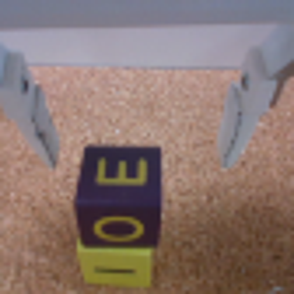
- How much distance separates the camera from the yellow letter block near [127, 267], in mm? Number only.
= 178
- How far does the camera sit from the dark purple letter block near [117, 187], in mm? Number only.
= 153
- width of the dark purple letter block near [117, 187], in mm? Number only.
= 33
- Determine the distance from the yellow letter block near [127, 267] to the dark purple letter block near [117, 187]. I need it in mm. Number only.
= 49
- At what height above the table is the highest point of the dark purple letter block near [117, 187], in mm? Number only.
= 70
